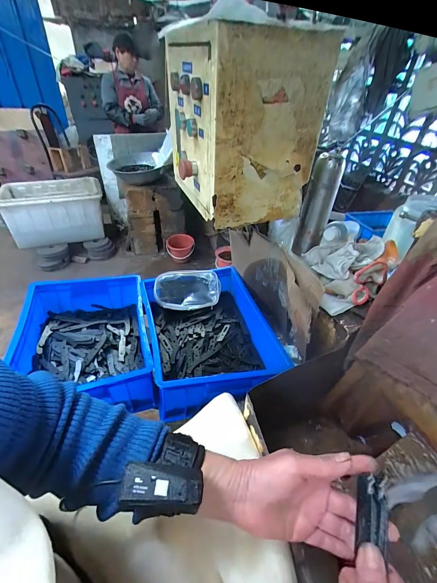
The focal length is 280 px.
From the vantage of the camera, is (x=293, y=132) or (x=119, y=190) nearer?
(x=293, y=132)

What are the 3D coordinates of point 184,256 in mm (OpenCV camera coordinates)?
(-278, -281, 2263)

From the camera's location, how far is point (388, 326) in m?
0.434

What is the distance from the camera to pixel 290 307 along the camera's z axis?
0.585 metres

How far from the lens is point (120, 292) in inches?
34.54

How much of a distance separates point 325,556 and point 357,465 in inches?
5.41

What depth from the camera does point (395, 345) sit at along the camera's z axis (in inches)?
16.51

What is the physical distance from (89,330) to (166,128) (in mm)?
2183

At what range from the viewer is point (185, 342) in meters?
0.766

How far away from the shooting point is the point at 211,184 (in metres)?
0.507

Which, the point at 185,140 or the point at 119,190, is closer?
the point at 185,140

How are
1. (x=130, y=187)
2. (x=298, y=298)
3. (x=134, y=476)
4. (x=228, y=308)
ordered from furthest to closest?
(x=130, y=187) > (x=228, y=308) > (x=298, y=298) > (x=134, y=476)

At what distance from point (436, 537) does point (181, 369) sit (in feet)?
1.699

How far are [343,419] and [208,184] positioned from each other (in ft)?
1.781

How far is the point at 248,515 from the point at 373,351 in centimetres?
31.0

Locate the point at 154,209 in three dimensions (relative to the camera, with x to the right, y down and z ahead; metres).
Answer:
(-0.486, -0.625, 2.119)

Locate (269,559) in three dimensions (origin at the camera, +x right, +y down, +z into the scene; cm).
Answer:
(6.0, 31.0, 32.2)

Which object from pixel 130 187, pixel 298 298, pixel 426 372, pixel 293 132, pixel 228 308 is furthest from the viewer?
pixel 130 187

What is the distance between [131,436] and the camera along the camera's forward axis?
0.926 feet

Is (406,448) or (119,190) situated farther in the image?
(119,190)

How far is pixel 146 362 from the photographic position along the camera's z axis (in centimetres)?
61.7

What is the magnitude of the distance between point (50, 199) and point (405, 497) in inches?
96.01

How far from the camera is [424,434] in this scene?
15.50 inches
